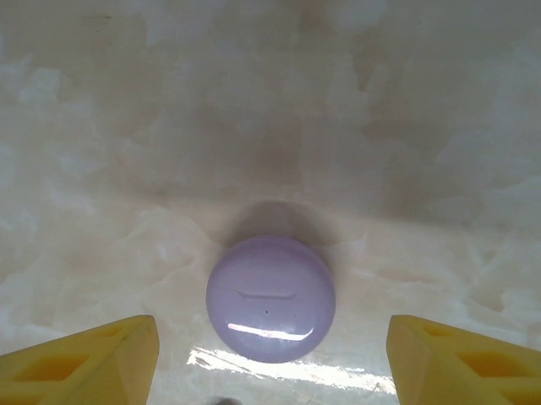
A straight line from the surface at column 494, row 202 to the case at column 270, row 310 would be 9 cm long.
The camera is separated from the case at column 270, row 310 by 12 cm.
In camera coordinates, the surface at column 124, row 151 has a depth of 14 cm.
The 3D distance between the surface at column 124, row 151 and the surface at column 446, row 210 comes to 13 cm.
